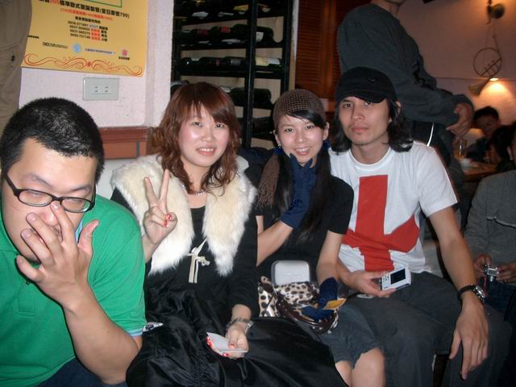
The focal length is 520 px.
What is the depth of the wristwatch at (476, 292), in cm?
128.0
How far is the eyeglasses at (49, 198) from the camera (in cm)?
97.1
